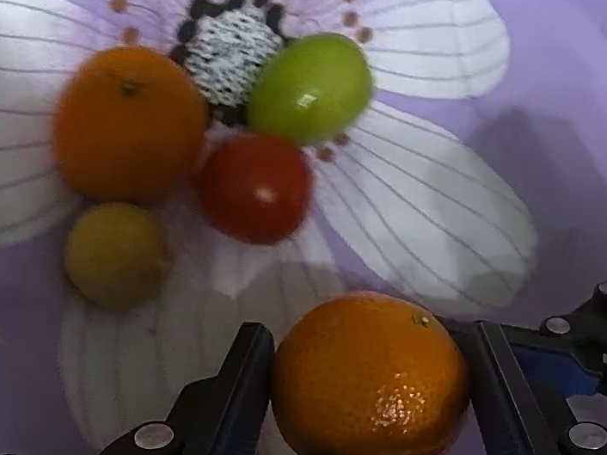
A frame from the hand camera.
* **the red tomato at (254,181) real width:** 3.1 cm.
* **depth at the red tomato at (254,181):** 13.8 cm.
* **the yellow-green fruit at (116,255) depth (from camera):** 11.4 cm.
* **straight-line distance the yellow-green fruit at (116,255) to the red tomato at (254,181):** 4.2 cm.
